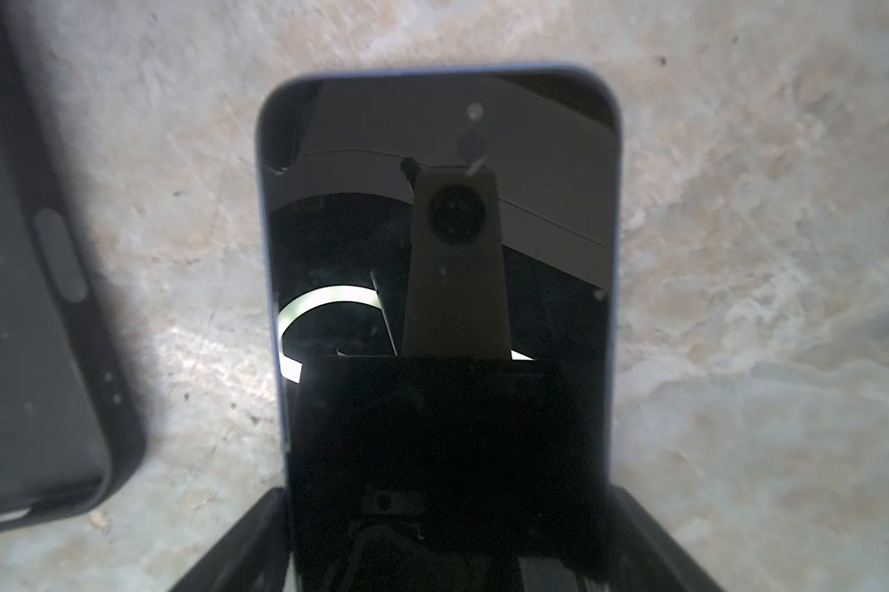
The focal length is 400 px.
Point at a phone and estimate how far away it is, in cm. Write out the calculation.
Pixel: (489, 331)
Edge pixels: (277, 353), (613, 351)
Span in pixels = sqrt((613 - 277)**2 + (353 - 351)**2) = 336 px
Real span ~ 7.4 cm
Depth = focal length * real span / span in pixels = 400 * 7.4 / 336 = 8.8 cm
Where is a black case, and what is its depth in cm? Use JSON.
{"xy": [25, 443], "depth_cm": 9.6}
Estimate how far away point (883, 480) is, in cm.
9.5
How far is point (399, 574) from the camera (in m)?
0.089
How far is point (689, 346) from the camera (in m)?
0.092
